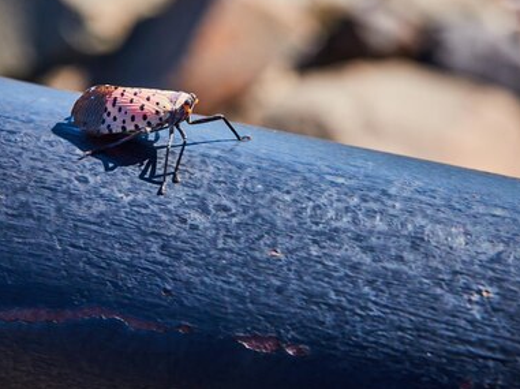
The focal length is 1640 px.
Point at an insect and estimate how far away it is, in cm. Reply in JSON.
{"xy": [138, 118], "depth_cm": 33.0}
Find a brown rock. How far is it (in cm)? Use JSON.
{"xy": [6, 2], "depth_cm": 94.7}
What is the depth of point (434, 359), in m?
0.250
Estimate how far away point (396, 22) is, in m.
1.086
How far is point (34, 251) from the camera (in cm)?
25.9
